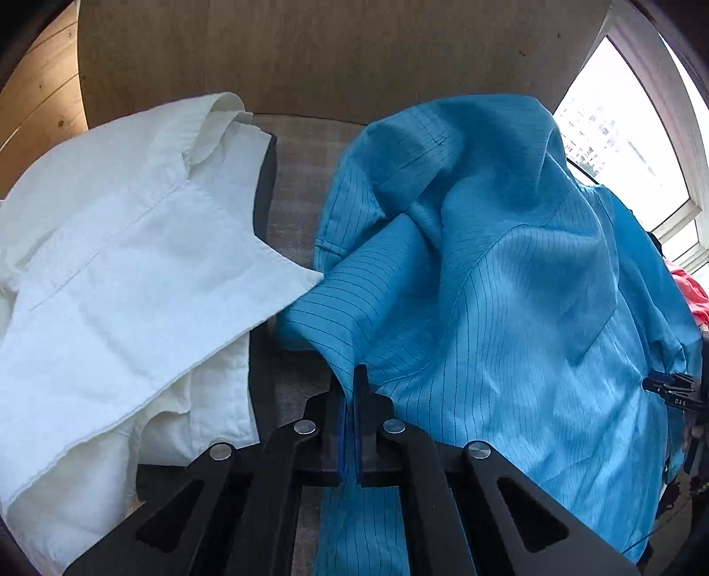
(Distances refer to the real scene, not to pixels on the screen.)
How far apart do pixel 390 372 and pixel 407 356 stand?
1.3 cm

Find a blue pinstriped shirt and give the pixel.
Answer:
(510, 310)

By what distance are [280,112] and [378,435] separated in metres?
0.290

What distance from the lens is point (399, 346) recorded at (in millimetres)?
132

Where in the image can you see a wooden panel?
(310, 58)

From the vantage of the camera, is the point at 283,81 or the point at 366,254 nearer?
the point at 366,254

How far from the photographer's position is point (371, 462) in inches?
2.49

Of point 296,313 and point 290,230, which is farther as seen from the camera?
point 290,230

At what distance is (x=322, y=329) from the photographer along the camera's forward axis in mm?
105

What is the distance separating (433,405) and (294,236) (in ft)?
0.463

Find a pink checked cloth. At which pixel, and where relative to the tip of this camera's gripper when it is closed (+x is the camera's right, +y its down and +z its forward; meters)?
[297, 146], offset (-0.051, -0.179, 0.096)

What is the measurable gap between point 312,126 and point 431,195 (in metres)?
0.163

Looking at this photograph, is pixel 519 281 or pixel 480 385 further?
pixel 519 281

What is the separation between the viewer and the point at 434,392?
0.102 metres

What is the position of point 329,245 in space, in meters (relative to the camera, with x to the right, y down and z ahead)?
(-0.012, -0.027, 0.139)

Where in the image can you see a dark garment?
[266, 186]

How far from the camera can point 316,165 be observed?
221 mm

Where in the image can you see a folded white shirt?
(111, 275)

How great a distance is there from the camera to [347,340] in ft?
0.351

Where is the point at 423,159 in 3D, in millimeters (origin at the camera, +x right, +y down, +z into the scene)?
(45, -87, 151)

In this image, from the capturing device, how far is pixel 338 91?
0.693 ft

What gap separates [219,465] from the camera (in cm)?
5.7
